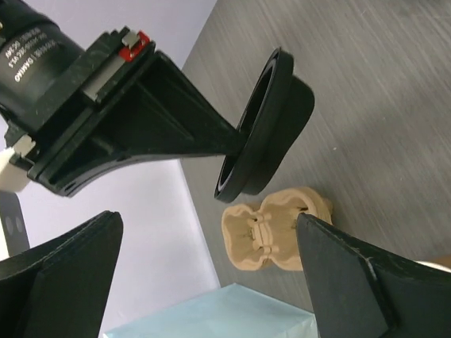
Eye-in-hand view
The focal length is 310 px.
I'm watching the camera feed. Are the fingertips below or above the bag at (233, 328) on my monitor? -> Above.
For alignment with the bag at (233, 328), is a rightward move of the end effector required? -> Yes.
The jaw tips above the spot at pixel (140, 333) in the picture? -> Yes.
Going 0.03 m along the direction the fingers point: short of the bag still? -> Yes.
